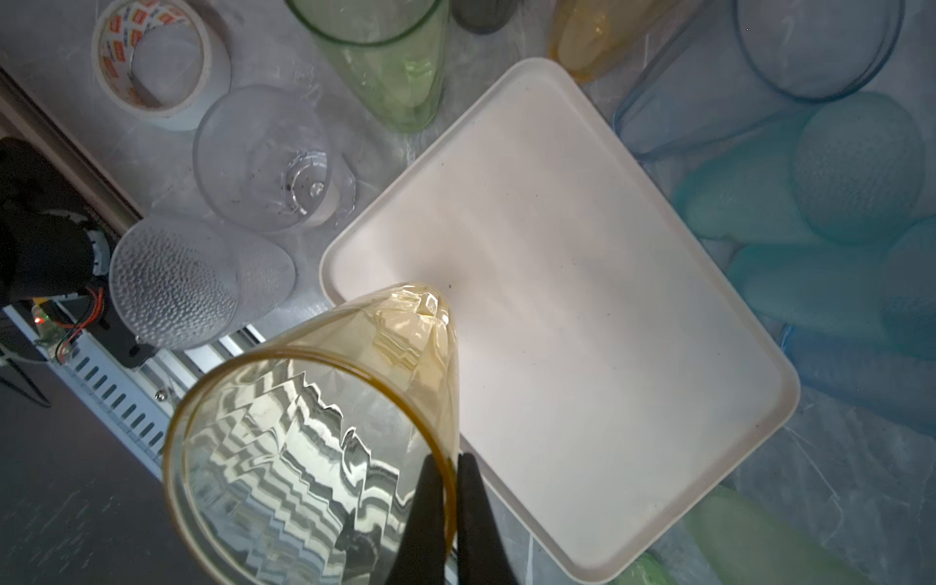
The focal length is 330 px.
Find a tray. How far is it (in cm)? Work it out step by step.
Pixel: (629, 380)
Endpoints: (422, 155), (709, 490)
Size in pixels = sqrt((709 - 422)^2 + (490 - 155)^2) = 441 px
True size: about 38.4 cm
Depth = focal length * true size / size in pixels = 330 * 38.4 / 441 = 28.7 cm
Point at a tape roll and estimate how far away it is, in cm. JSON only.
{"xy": [128, 19], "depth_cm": 26.2}
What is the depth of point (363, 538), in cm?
11.5
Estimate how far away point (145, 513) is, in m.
0.301
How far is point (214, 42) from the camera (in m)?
0.265
